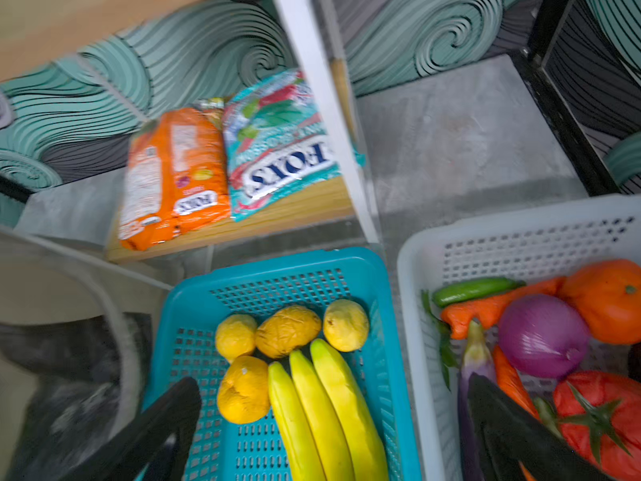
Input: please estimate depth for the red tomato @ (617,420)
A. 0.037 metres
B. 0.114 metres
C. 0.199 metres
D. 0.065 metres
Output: C.
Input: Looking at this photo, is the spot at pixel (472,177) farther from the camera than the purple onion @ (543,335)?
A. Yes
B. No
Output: A.
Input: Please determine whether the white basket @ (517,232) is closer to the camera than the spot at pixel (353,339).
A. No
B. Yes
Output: B.
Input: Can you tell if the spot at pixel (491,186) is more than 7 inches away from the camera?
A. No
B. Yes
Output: B.
